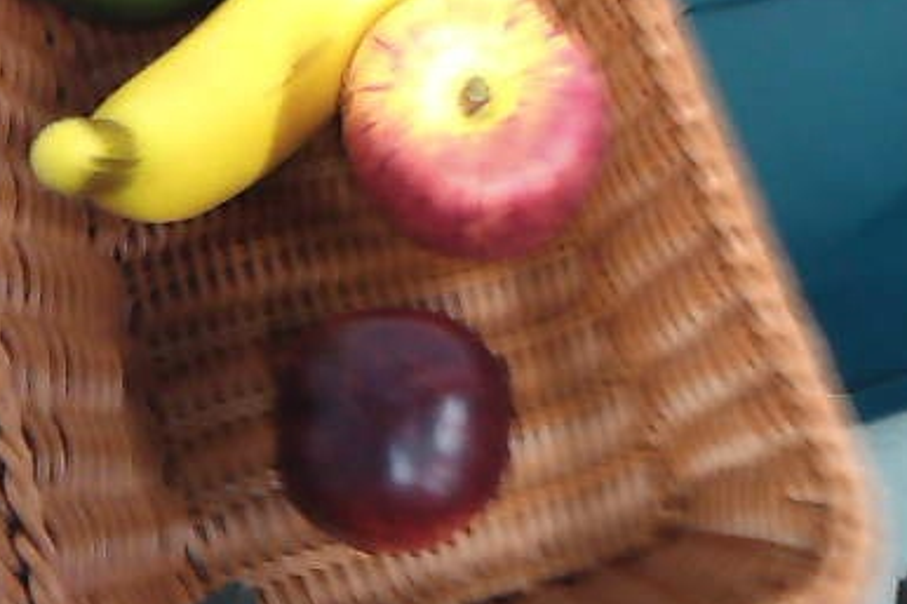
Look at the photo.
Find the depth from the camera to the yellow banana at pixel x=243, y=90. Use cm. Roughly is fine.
I'd say 27 centimeters.
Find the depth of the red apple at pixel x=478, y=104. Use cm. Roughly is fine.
I'd say 26 centimeters.
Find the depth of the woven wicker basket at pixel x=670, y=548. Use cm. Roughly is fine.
I'd say 30 centimeters.
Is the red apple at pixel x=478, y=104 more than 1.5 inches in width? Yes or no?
yes
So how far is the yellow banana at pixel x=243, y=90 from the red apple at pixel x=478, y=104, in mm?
Roughly 60 millimeters in a straight line.
